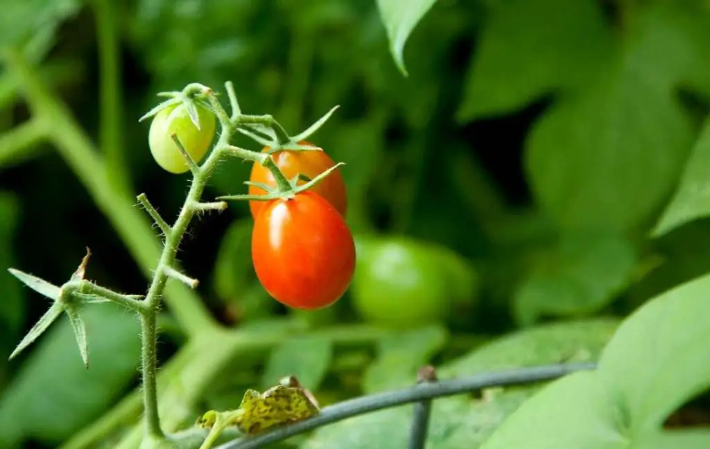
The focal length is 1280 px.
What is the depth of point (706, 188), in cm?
43.6
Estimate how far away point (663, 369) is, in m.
0.312
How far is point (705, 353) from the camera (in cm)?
30.3
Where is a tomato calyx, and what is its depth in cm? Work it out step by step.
Pixel: (282, 184)
Endpoints: (216, 199), (344, 163)
Size in the image = √((344 - 216)² + (199 - 163)²) = 133 px
Physical size ≈ 3.3 cm
Distance from the camera = focal length · physical size / size in the image = 1280 · 3.3 / 133 = 31.8 cm
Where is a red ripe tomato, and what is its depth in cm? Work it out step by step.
Pixel: (302, 251)
Endpoints: (281, 199), (322, 306)
Size in the image = √((322 - 281)² + (306 - 199)²) = 115 px
Physical size ≈ 3.0 cm
Distance from the camera = focal length · physical size / size in the image = 1280 · 3.0 / 115 = 33.4 cm
